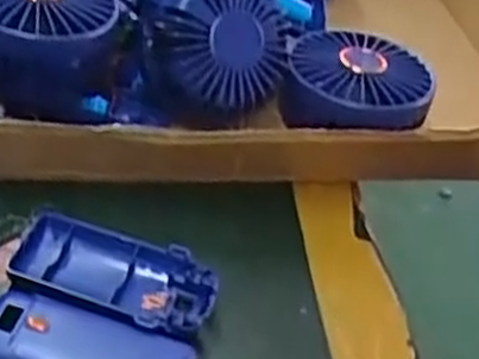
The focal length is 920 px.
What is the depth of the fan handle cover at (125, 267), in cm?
43.7
